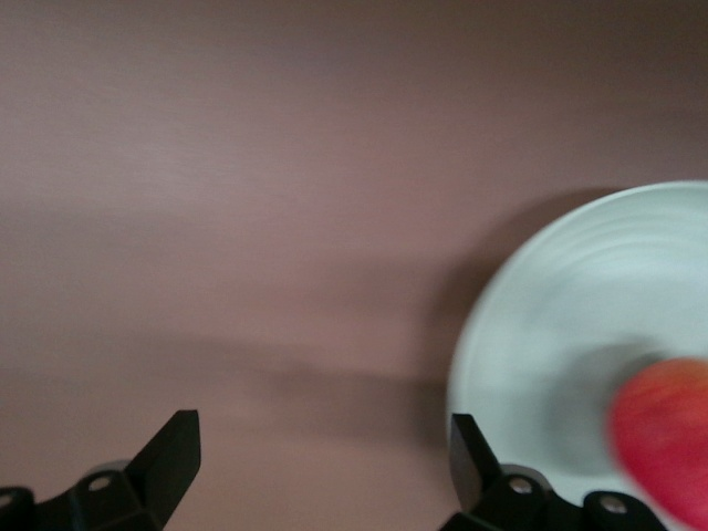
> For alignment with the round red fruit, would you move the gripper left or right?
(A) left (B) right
B
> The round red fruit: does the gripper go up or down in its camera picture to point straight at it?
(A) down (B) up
A
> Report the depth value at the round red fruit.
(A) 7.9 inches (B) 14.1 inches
A
